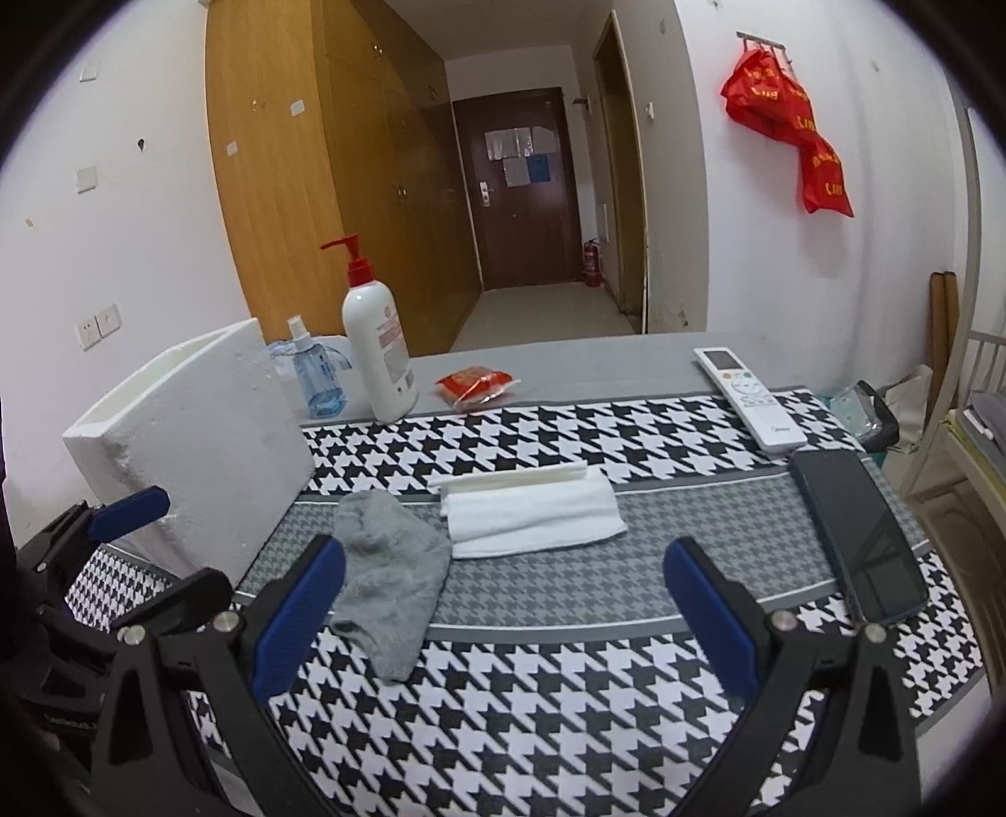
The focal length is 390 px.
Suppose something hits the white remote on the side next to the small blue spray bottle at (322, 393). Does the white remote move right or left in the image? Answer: right
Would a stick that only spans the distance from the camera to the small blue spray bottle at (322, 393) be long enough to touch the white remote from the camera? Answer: yes
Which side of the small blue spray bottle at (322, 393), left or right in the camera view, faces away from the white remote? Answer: left
